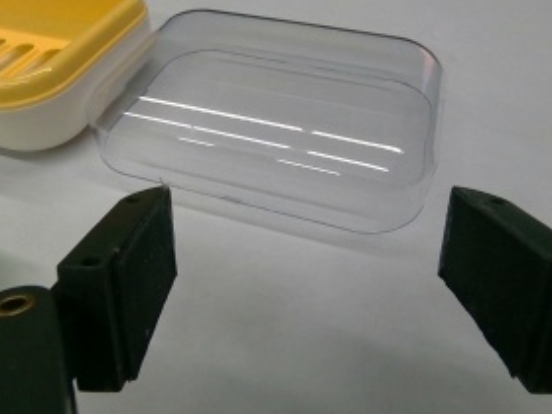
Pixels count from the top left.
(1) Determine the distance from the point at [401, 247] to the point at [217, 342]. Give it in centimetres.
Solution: around 6.7 centimetres
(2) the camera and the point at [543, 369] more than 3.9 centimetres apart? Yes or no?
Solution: yes
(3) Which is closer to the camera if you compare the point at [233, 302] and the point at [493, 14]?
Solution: the point at [233, 302]
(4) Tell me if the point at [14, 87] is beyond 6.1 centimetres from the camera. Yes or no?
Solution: yes
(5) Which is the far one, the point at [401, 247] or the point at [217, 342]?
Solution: the point at [401, 247]
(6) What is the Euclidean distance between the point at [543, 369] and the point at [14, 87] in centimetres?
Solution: around 16.6 centimetres
